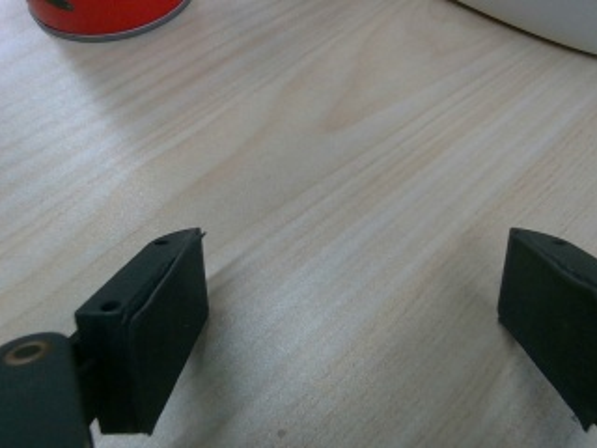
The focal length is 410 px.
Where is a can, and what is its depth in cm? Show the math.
Pixel: (105, 17)
Edges: (36, 21), (166, 21)
Apparent span = 166 - 36 = 130 px
Physical span: about 5.0 cm
Distance = focal length * physical span / apparent span = 410 * 5.0 / 130 = 15.8 cm
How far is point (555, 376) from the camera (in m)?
0.07
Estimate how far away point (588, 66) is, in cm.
15.4
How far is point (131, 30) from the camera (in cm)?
15.7
